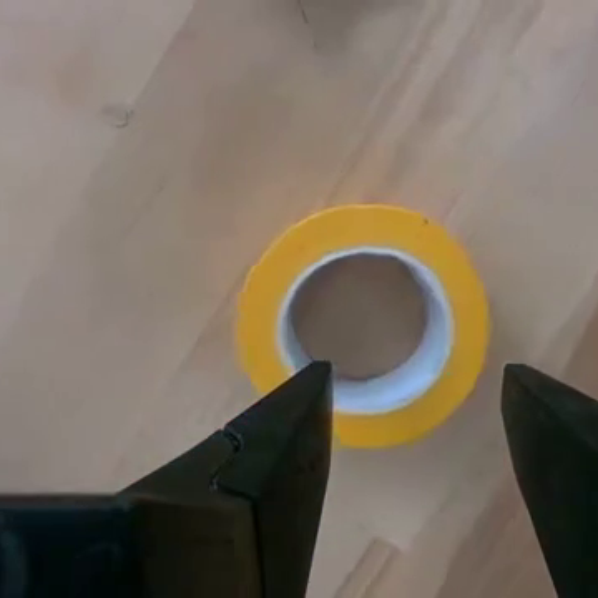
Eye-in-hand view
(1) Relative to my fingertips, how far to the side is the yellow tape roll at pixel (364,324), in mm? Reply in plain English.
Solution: The left/right displacement of the yellow tape roll at pixel (364,324) relative to the tool tip is 12 millimetres left.
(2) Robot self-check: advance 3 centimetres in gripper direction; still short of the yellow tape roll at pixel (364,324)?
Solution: yes
